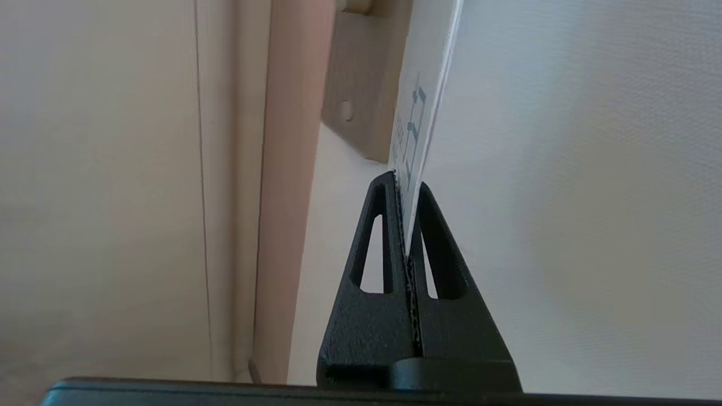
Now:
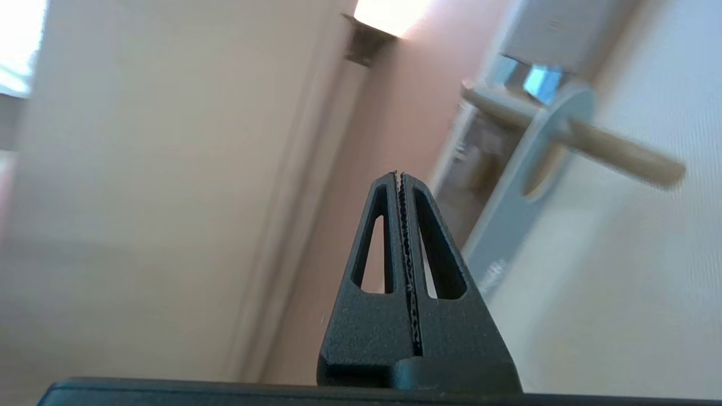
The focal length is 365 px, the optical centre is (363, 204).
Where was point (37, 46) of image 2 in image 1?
out of view
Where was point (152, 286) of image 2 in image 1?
[93, 247]
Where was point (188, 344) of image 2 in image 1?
[157, 300]
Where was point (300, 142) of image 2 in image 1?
[211, 54]
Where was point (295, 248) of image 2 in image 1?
[244, 181]
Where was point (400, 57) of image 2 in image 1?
out of view
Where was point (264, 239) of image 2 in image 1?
[205, 176]
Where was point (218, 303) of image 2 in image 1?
[176, 253]
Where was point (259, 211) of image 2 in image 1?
[189, 145]
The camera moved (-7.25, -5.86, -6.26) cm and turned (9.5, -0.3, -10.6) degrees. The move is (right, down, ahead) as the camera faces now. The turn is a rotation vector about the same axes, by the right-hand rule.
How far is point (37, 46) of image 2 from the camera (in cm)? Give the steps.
In image 1: out of view, so can't triangulate
Depth: about 43.4 cm
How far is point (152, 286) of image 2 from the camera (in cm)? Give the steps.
In image 1: (93, 247)
Lens distortion: small
With the camera's turn undone = (93, 247) rotated by (-9.5, 0.3, 10.6) degrees = (81, 257)
Shift in x = 81 - 152 = -71 px
Pixels from centre = 81 - 363 = -282 px
Depth = (focal length * move right - pixels from centre * move ahead) / shift = (365 * (-7.25) - (-282) * (-6.26)) / (-71) = (-2646.25 - 1765.32) / (-71) = -4411.57 / (-71) = 62.1 cm
